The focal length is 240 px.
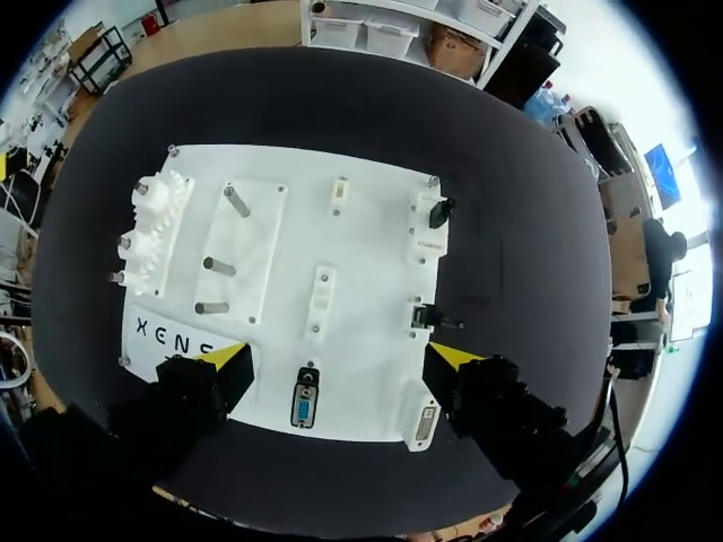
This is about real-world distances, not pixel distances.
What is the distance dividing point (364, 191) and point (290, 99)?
151mm

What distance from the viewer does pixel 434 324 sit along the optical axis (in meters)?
0.146

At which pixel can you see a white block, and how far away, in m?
[428,239], 0.181 m

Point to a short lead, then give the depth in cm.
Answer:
(426, 320), 15.2 cm

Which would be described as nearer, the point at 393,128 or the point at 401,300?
the point at 401,300

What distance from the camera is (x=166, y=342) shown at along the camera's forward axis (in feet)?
0.526

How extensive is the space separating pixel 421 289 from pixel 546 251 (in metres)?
0.197

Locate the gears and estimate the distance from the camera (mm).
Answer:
[148,226], 158 mm

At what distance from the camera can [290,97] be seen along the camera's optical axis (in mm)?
225

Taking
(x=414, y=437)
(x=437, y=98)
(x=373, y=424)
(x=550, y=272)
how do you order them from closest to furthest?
1. (x=414, y=437)
2. (x=373, y=424)
3. (x=550, y=272)
4. (x=437, y=98)

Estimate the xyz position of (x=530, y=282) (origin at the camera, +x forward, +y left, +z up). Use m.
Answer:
(0.217, -0.210, -0.022)

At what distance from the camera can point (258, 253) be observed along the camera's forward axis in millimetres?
180

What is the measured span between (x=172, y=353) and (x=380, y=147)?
0.282 metres

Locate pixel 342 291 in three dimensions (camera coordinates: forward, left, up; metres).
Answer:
(0.188, 0.004, -0.022)

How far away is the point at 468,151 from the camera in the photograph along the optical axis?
0.236 metres

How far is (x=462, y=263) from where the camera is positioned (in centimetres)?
21.0

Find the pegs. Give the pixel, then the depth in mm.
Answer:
[220, 265], 148 mm

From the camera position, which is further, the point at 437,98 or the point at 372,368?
the point at 437,98

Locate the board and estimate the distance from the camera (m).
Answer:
(362,242), 0.196 m

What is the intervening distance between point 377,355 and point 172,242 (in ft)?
0.681

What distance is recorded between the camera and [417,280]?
195 mm

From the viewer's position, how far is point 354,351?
0.593ft
